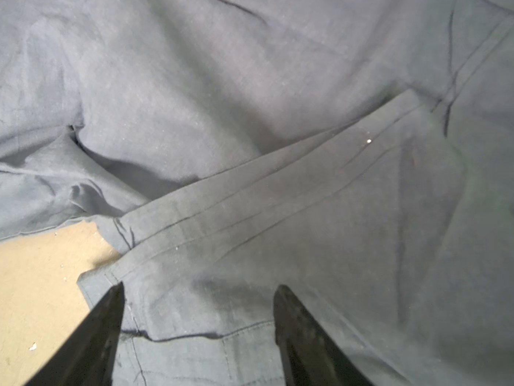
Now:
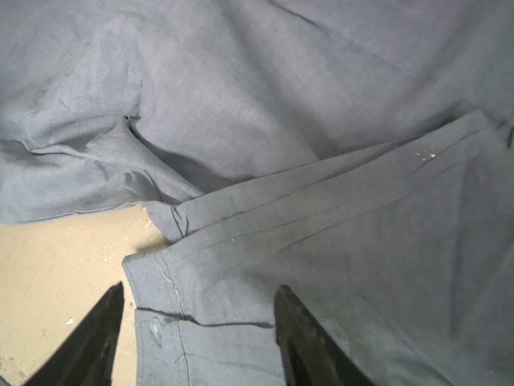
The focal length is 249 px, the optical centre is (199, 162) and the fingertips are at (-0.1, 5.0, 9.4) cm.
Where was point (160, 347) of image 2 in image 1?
[120, 366]
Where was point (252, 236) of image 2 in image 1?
[197, 243]
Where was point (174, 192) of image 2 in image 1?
[118, 202]
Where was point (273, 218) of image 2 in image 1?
[218, 220]
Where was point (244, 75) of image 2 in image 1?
[176, 73]
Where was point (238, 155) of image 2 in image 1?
[181, 158]
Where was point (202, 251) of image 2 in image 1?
[147, 263]
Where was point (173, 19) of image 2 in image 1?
[97, 19]
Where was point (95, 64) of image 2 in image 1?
[25, 73]
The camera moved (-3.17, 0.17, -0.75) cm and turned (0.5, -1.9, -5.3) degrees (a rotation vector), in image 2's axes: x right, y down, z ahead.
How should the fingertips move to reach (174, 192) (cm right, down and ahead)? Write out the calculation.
Match in image 1: (118, 202)
Lens distortion: small
Corrected for the turn = (118, 202) rotated by (-0.5, 1.9, 5.3) degrees = (124, 197)
Parallax in x = 124 − 174 = -50 px
Pixels from centre = 124 − 199 = -75 px
Depth = (focal length × move right − pixels from centre × move ahead) ÷ parallax = (249 × (-3.17) − (-75) × (-0.75)) ÷ (-50) = (-789.33 − 56.25) ÷ (-50) = -845.58 ÷ (-50) = 16.9 cm
Right of the camera = (x − centre x) × depth ÷ focal length = (174 − 199) × 16.9 ÷ 249 = -1.7 cm
Down from the camera = (y − centre y) × depth ÷ focal length = (192 − 162) × 16.9 ÷ 249 = 2.0 cm
From the fingertips = (right, down, depth) − fingertips = (-1.7, 2.0, 16.9) − (-0.1, 5.0, 9.4) = (-1.6, -3.0, 7.5) cm
Between the fingers? no
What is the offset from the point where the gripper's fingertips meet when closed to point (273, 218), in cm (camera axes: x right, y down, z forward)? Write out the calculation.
Match in image 1: (218, 220)
Lens distortion: small
Corrected for the turn = (218, 220) rotated by (-0.5, 1.9, 5.3) degrees = (221, 224)
Parallax in x = 221 − 273 = -52 px
Pixels from centre = 221 − 199 = 22 px
Depth = (focal length × move right − pixels from centre × move ahead) ÷ parallax = (249 × (-3.17) − 22 × (-0.75)) ÷ (-52) = (-789.33 − (-16.5)) ÷ (-52) = -772.83 ÷ (-52) = 14.9 cm
Right of the camera ≈ 4.4 cm
Down from the camera ≈ 3.1 cm
From the fingertips = (right, down, depth) − fingertips = (4.4, 3.1, 14.9) − (-0.1, 5.0, 9.4) = (4.5, -1.9, 5.5) cm
Between the fingers? no
